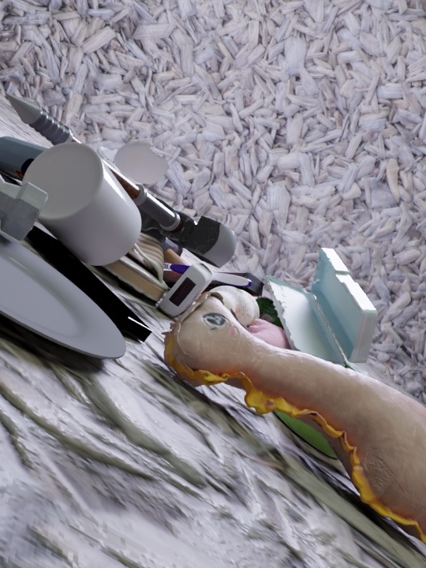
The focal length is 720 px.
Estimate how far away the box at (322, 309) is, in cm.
86.0
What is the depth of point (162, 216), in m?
0.73
